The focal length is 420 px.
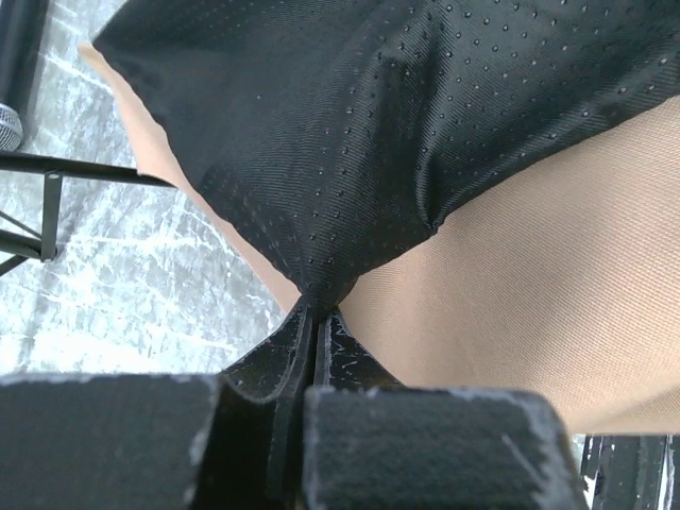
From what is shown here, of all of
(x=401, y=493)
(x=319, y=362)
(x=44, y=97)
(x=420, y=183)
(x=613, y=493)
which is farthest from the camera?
(x=44, y=97)

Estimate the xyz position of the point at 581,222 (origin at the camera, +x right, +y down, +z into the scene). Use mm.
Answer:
(76, -11, 129)

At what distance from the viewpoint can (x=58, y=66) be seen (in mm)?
468

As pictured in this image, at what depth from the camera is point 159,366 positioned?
0.40 m

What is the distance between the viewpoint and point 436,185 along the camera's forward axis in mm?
141

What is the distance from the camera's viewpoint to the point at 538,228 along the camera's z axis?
13.6 centimetres

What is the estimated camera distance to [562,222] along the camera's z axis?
132 millimetres

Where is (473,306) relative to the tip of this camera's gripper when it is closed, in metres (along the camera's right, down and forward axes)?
(0.055, 0.000, 0.002)

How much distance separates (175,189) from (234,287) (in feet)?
0.41

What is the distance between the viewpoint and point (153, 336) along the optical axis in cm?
40.9

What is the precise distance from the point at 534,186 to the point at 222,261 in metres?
0.34

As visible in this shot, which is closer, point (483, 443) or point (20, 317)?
point (483, 443)

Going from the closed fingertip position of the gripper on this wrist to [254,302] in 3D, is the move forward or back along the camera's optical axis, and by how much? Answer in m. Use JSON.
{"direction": "forward", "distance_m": 0.260}

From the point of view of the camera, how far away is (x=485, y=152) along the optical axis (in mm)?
135

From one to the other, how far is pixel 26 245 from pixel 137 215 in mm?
101

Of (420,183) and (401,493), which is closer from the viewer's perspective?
(401,493)

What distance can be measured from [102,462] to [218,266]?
402 millimetres

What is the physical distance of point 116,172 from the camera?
331 mm

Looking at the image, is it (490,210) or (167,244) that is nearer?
(490,210)

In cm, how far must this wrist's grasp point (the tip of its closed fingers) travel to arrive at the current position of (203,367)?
29.5

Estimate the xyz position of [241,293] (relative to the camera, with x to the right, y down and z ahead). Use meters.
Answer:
(-0.096, 0.036, 0.412)

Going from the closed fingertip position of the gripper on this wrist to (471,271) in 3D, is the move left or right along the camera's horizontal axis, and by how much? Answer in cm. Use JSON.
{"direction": "right", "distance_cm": 5.4}

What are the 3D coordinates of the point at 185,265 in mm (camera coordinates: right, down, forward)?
(-155, 7, 420)

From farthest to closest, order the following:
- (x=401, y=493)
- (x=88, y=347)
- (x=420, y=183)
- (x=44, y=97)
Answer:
(x=44, y=97) > (x=88, y=347) > (x=420, y=183) > (x=401, y=493)

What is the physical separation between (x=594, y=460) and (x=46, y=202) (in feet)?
1.68

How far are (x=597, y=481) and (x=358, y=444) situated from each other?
1.459ft

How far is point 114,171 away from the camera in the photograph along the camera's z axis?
1.080ft
